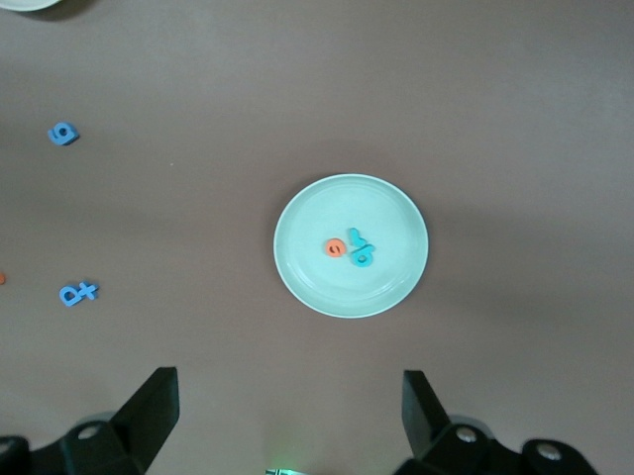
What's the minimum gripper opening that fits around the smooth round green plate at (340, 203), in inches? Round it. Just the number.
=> 8
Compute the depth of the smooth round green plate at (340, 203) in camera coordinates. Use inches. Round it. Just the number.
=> 20
